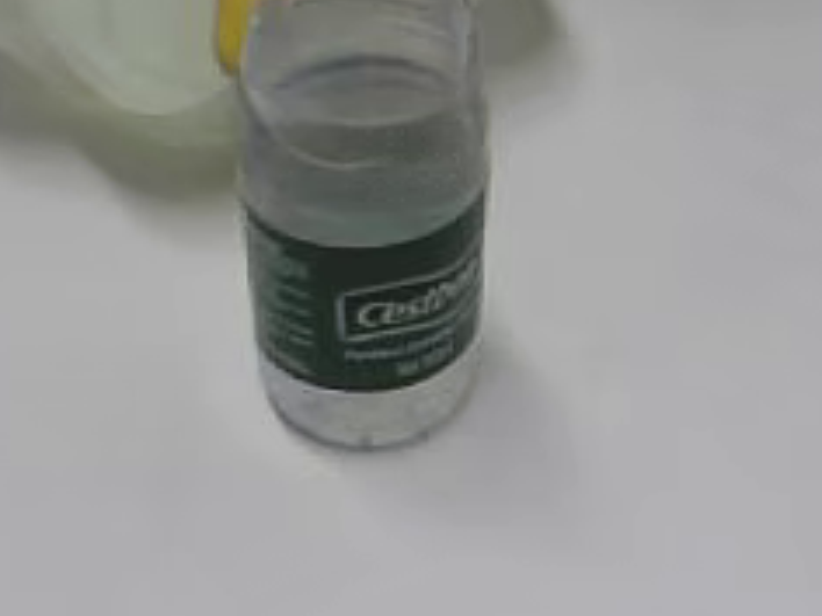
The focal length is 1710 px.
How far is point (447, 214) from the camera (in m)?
0.397
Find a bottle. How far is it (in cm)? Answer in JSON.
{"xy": [360, 64], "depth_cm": 36.6}
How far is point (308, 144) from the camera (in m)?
0.376
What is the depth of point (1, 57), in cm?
55.2
